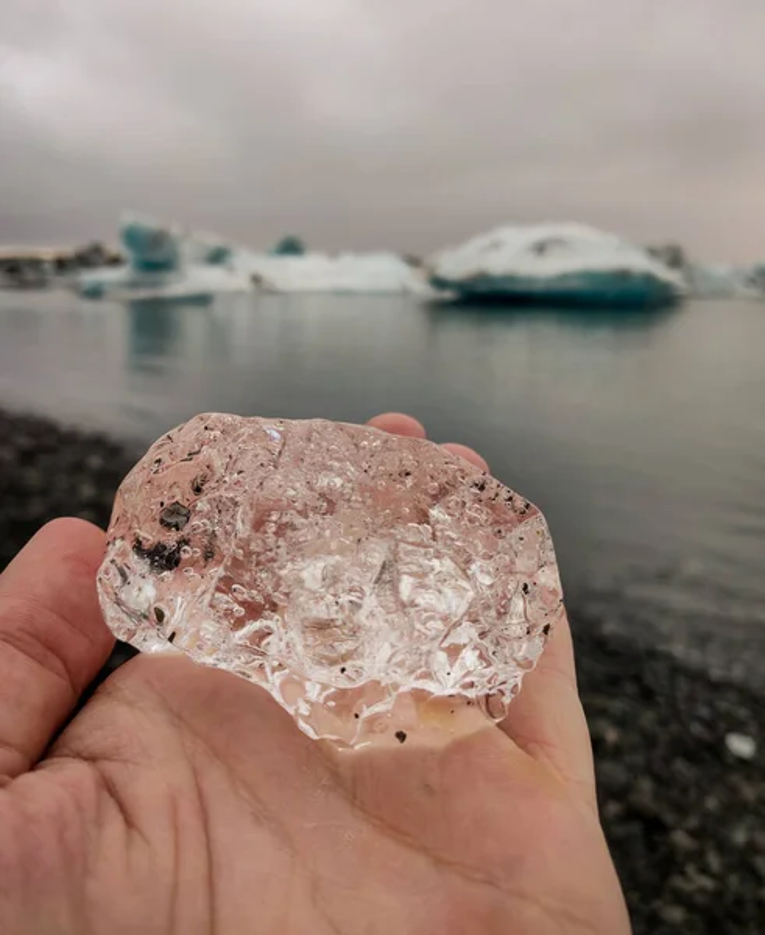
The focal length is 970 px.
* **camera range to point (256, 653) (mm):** 189
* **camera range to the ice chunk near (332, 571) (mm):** 185
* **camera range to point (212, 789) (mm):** 181
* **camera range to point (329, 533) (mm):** 187
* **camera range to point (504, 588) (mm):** 189
